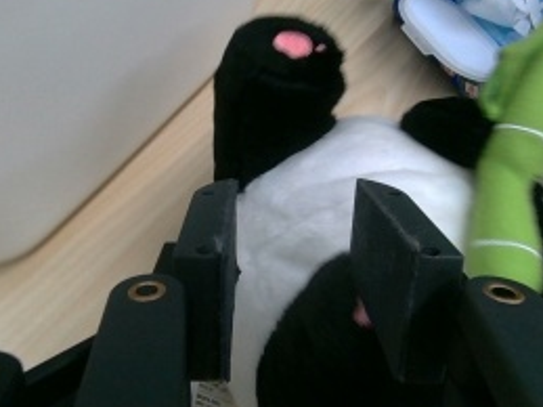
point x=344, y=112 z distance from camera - 31cm.
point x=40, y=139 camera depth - 18cm.
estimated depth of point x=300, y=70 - 18cm.
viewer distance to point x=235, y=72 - 18cm.
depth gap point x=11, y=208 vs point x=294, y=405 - 5cm.
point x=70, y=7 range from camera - 15cm.
